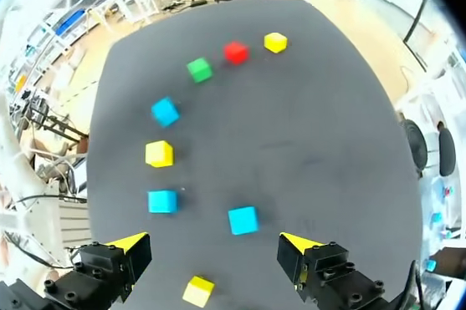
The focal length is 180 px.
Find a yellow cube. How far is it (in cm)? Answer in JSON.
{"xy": [199, 288], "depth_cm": 19.6}
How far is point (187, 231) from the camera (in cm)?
24.4
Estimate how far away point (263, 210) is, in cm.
23.3
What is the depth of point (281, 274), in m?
0.209
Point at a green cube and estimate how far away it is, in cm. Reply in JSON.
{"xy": [199, 67], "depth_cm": 26.5}
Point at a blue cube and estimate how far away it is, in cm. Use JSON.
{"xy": [243, 219], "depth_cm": 20.6}
